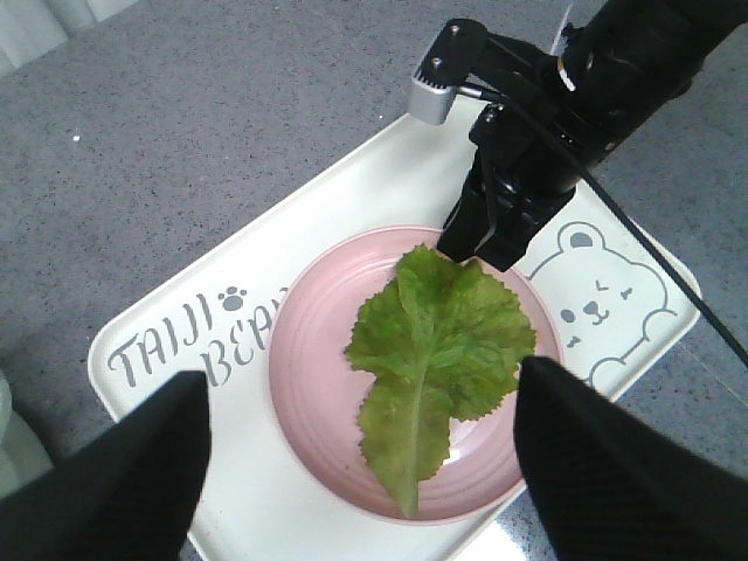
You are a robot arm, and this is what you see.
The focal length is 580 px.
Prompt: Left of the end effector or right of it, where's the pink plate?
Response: Left.

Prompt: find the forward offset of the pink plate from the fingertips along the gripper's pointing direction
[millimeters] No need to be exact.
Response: 244 mm.

